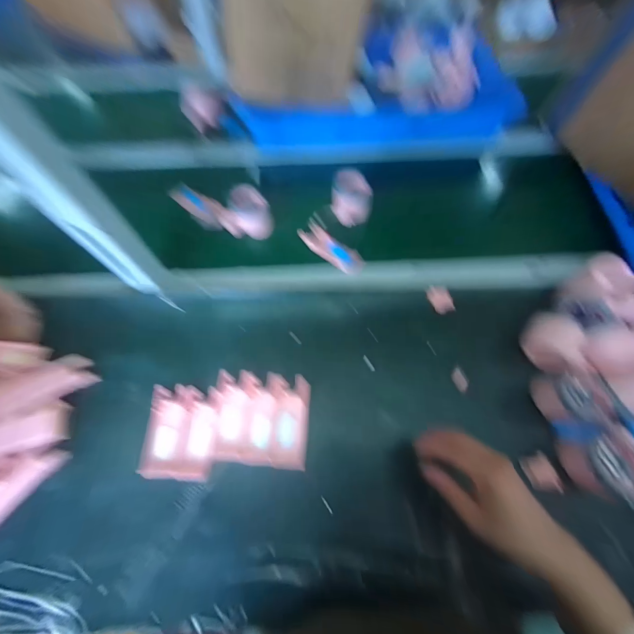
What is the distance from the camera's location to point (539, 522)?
0.227 metres

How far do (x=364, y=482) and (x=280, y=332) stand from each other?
0.231 meters

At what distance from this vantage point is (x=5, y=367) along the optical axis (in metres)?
0.371

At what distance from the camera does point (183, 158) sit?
0.618 metres

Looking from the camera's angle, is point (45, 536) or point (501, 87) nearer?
point (45, 536)

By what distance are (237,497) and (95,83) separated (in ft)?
3.529

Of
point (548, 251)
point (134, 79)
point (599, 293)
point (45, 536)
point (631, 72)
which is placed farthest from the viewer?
point (134, 79)

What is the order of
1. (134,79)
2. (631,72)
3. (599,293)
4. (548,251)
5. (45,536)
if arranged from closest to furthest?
(45,536), (599,293), (631,72), (548,251), (134,79)

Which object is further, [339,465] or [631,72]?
[631,72]

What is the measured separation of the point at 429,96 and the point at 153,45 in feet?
2.497

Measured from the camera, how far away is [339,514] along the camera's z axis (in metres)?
0.330

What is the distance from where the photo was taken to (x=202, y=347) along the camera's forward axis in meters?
0.430

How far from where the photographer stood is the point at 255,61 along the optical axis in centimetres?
49.3

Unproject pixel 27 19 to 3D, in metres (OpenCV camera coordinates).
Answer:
(-0.672, -0.690, 0.640)

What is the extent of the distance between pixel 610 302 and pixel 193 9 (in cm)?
97.7

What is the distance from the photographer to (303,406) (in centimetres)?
37.2

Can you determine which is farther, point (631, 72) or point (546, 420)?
point (631, 72)

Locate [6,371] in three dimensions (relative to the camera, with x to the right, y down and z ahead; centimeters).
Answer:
(-41.7, 7.3, 37.1)

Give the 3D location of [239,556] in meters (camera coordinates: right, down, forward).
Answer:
(-0.086, 0.266, 0.306)

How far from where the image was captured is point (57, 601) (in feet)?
0.962

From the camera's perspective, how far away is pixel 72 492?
1.071 feet

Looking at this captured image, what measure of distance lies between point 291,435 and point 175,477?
14.8cm

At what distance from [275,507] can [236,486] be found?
0.175 ft
